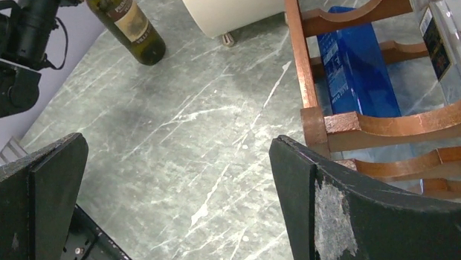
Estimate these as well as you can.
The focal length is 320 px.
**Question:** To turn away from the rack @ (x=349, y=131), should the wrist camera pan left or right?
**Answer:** Left

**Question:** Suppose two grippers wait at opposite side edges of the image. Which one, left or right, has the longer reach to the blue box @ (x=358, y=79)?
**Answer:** Left

